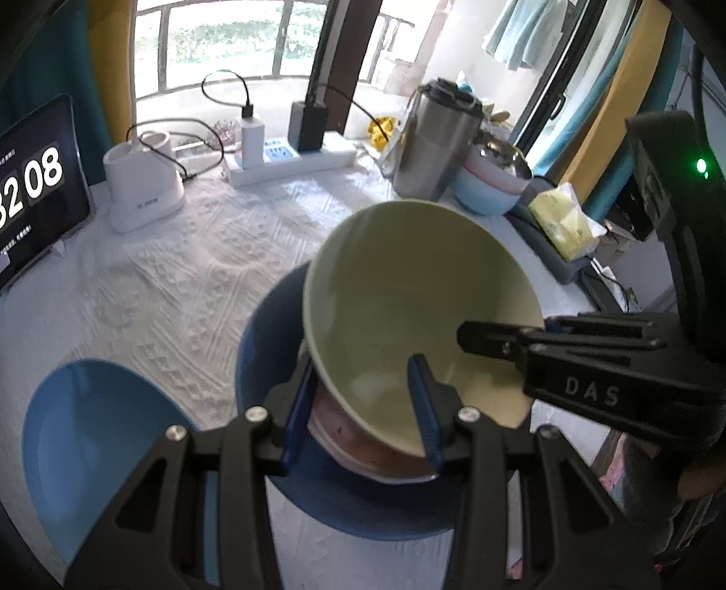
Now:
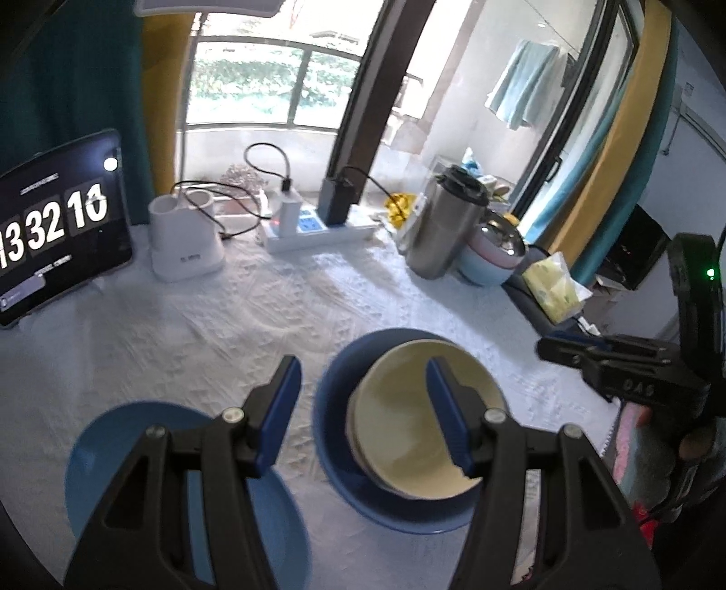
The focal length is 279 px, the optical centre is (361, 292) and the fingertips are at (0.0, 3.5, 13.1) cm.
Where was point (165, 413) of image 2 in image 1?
[108, 374]
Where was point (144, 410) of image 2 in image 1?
[86, 371]
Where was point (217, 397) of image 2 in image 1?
[163, 351]
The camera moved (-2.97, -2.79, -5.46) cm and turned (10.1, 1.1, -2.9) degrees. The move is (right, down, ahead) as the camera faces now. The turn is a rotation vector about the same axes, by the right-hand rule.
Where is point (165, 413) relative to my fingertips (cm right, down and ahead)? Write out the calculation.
Match in image 1: (108, 374)
Lens distortion: too large to triangulate
Estimated depth ~ 15.3 cm
Right of the camera ~ -14.4 cm
Down from the camera ~ 8.9 cm
From the fingertips = (right, down, depth) - fingertips = (-14.4, 8.9, 15.3) - (0.0, 3.5, 13.1) = (-14.4, 5.4, 2.2) cm
Between the fingers? no
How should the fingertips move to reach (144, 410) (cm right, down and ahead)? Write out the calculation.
Match in image 1: (86, 371)
Lens distortion: too large to triangulate
Estimated depth ~ 14.5 cm
Right of the camera ~ -16.0 cm
Down from the camera ~ 8.7 cm
From the fingertips = (right, down, depth) - fingertips = (-16.0, 8.7, 14.5) - (0.0, 3.5, 13.1) = (-16.0, 5.2, 1.4) cm
Between the fingers? no
